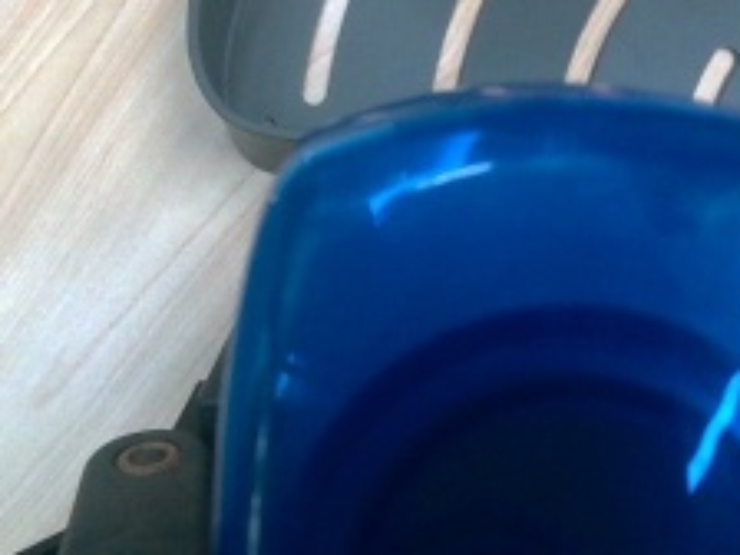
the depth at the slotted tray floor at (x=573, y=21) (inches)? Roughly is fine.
9 inches from the camera.

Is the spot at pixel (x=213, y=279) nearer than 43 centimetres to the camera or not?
yep

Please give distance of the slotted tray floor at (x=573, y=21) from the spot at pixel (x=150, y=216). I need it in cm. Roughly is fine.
I get 15 centimetres.

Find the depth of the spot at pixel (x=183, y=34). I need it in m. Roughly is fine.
About 0.23 metres from the camera.

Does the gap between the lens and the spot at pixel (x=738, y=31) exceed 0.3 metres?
nope

